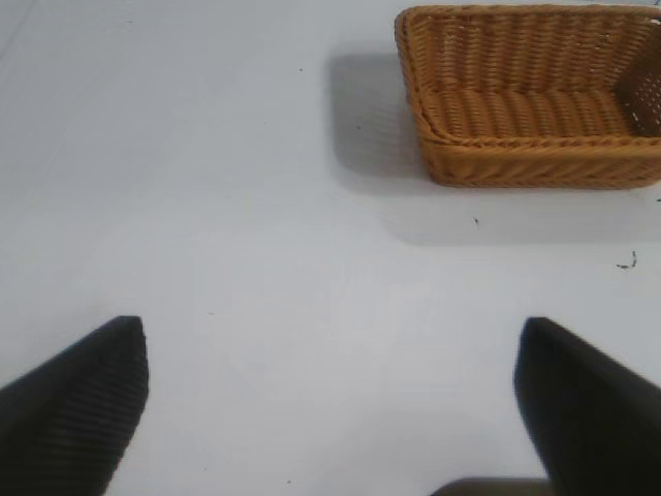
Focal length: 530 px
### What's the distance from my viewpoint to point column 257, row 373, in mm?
Maybe 370 mm.

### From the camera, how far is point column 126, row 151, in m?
About 0.494 m from the camera.

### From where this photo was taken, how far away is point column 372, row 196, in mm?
Close to 472 mm.

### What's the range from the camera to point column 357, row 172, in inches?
Somewhere near 19.3 in.

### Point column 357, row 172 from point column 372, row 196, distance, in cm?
approx 3.3 cm

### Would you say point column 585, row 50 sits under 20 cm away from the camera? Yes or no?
No

